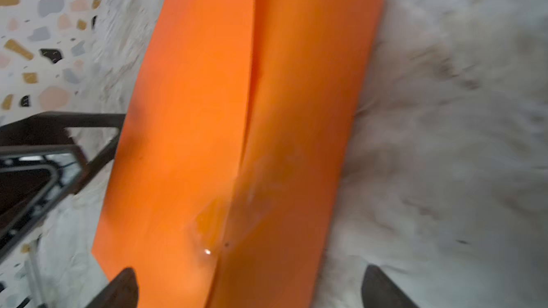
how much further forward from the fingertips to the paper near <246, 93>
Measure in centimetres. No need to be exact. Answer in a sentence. The along-axis distance from the fingertips to the paper near <246, 93> works out to 4 cm.
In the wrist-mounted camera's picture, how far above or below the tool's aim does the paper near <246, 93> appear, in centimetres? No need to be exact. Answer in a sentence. The end-effector-frame vertical offset from the gripper line to the paper near <246, 93> comes out to 5 cm up.
